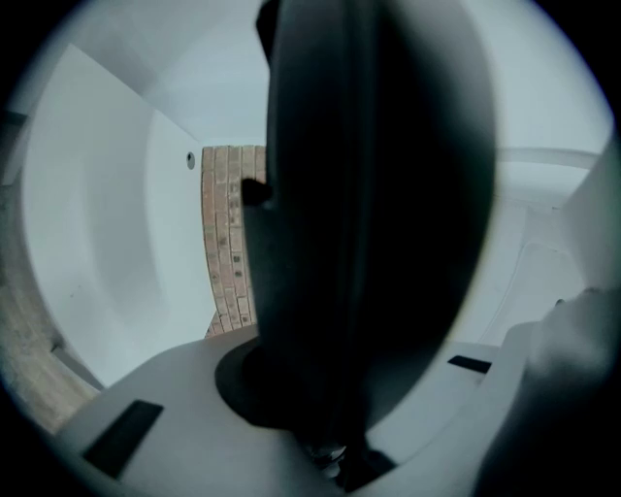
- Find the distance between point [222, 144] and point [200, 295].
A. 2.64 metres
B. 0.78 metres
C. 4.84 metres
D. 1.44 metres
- B.
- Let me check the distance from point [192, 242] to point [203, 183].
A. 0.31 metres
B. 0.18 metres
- A.
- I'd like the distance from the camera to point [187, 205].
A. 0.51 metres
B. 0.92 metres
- A.
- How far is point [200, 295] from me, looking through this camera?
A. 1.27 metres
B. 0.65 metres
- B.
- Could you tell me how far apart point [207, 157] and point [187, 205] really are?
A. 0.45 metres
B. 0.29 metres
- B.
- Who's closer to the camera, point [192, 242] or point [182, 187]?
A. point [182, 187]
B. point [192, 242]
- A.
